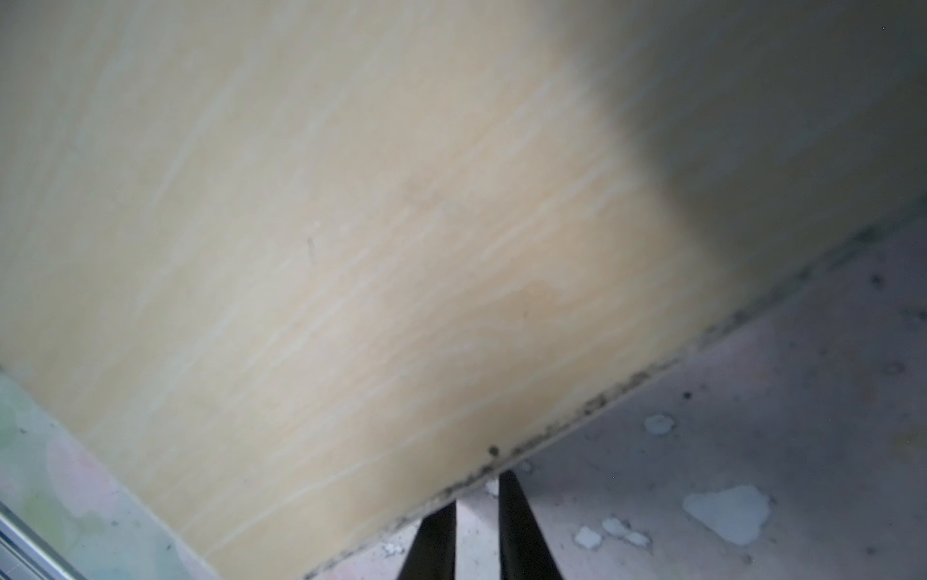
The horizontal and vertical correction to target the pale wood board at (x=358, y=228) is 1 inch left and 3 inches up.
